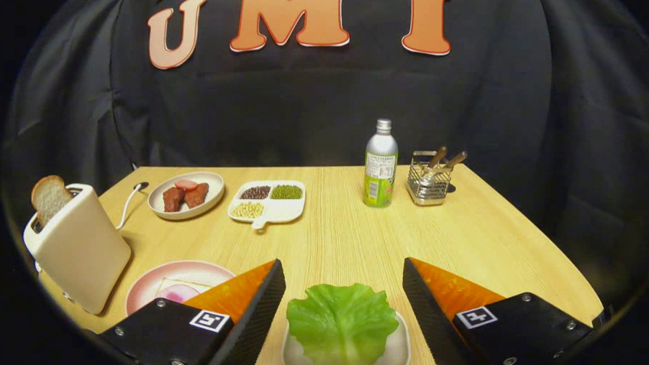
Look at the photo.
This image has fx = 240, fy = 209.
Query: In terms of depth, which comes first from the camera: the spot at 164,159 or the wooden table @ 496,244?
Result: the wooden table @ 496,244
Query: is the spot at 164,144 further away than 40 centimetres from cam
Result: yes
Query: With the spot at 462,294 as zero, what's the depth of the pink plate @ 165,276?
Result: 16.8 centimetres
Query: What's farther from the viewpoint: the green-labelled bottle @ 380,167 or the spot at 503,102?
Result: the spot at 503,102
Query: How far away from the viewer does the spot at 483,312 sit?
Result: 6.2 centimetres
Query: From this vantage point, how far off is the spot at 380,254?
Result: 34.5 centimetres
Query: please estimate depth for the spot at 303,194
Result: 50.5 centimetres
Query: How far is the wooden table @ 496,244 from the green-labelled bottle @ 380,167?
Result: 27.1 centimetres
